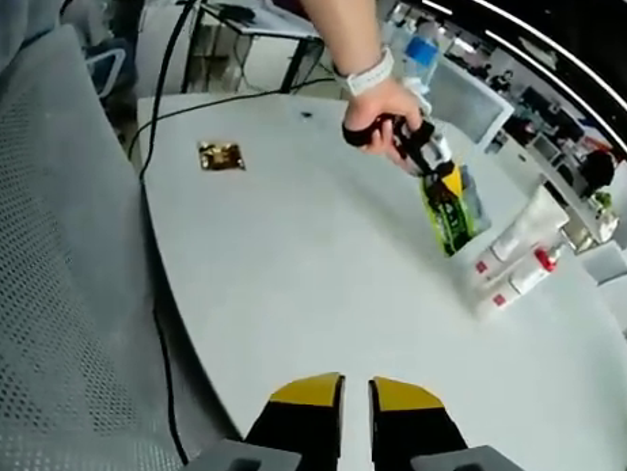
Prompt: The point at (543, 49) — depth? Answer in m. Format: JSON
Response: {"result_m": 3.203}

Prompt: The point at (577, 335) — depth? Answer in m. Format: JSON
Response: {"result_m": 0.418}

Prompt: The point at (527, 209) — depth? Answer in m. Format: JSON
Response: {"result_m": 0.299}

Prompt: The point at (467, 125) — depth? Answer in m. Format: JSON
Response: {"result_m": 1.108}

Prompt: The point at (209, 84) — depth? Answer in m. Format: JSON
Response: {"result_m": 1.851}

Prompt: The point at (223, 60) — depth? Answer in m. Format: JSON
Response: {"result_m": 2.012}

